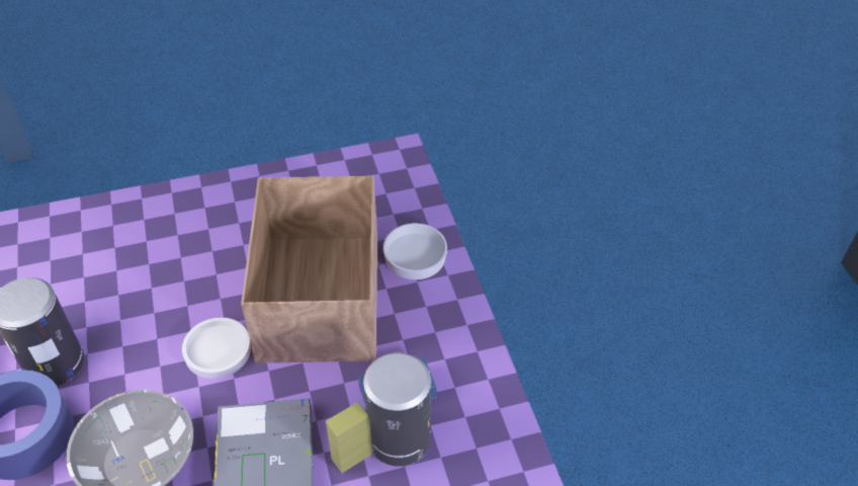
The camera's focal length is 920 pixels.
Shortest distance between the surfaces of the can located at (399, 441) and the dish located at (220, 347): 17.2 cm
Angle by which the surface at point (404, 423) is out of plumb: 0 degrees
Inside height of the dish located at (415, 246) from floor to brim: 1.6 cm
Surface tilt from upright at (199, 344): 90 degrees
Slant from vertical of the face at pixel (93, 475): 41 degrees
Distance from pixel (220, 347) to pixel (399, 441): 26.6 cm
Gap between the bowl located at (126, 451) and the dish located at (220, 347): 6.0 cm
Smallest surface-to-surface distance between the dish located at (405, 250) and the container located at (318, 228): 0.8 cm
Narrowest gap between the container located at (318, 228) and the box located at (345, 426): 10.2 cm
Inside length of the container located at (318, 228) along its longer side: 18.5 cm
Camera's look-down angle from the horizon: 49 degrees
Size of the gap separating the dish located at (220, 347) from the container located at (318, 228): 0.7 cm
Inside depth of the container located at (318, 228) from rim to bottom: 10.9 cm
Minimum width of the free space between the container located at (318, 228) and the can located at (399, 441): 7.4 cm
